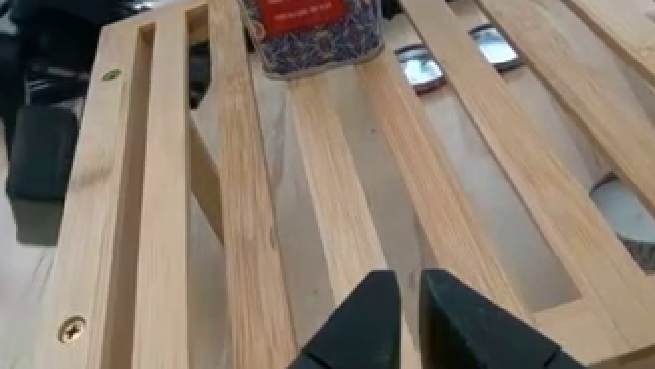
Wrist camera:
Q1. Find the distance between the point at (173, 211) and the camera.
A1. 7.9 inches.

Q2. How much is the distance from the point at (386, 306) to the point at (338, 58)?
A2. 6.3 inches.

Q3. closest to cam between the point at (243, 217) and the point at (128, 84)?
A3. The point at (243, 217).

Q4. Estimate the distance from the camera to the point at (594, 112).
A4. 7.2 inches.

